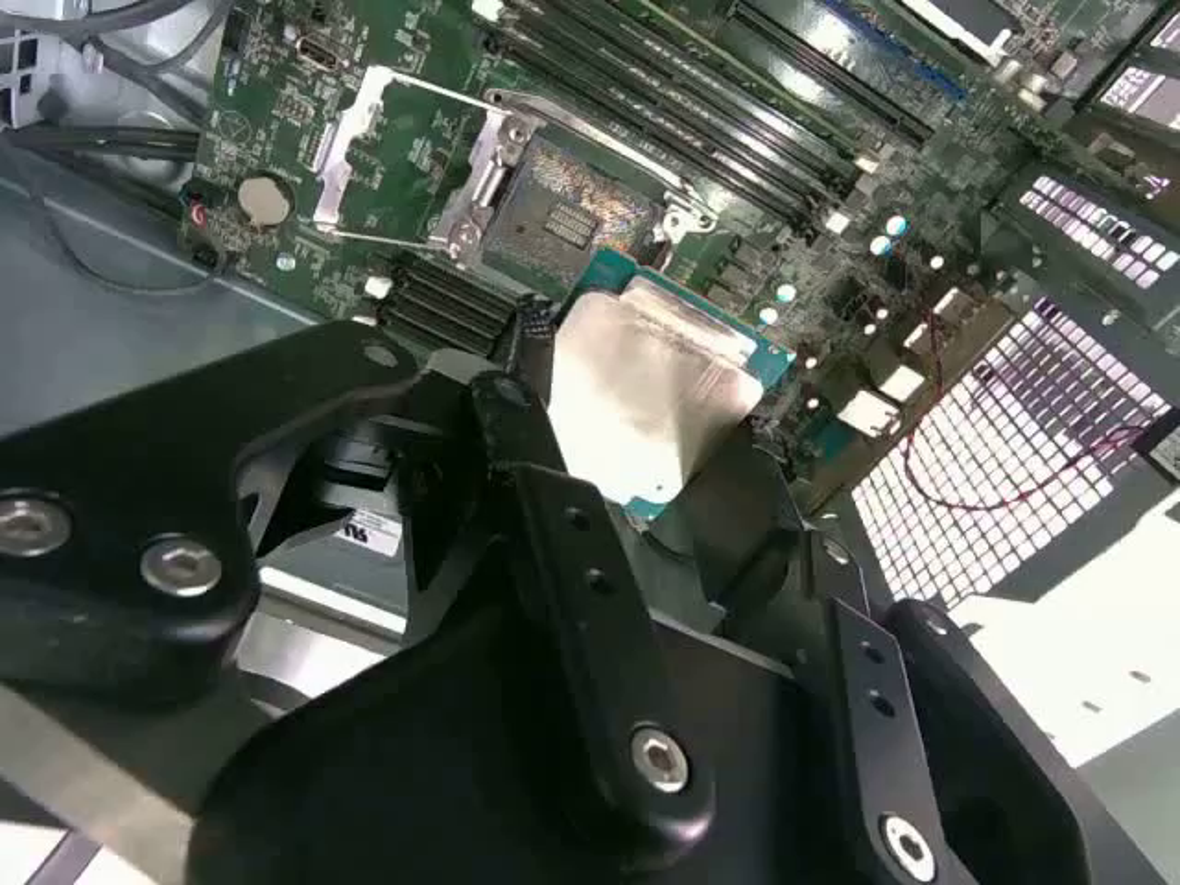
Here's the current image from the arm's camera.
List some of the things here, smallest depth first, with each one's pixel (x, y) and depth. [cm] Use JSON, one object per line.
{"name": "black RAM slot", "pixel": [801, 54], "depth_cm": 25.8}
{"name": "black RAM slot", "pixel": [552, 56], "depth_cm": 26.2}
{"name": "black RAM slot", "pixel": [719, 98], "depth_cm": 26.8}
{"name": "green computer motherboard", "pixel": [823, 174], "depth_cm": 28.1}

